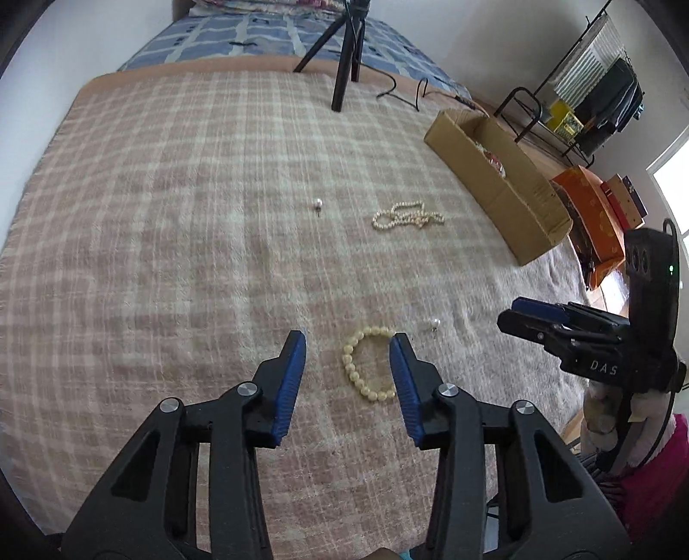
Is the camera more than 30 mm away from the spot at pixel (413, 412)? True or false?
True
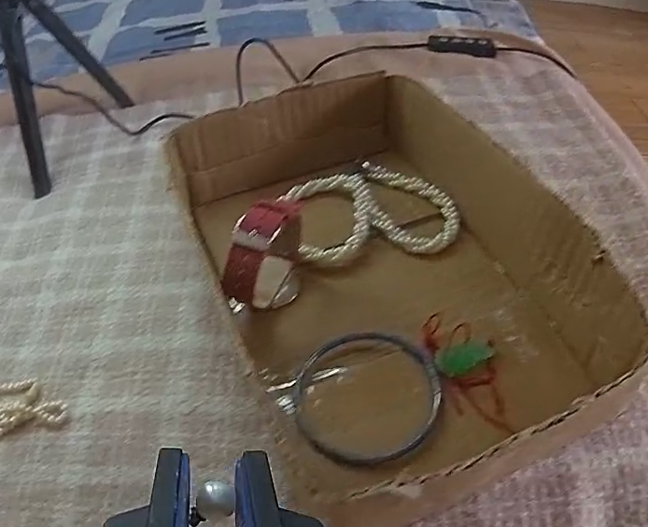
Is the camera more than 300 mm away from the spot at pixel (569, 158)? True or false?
True
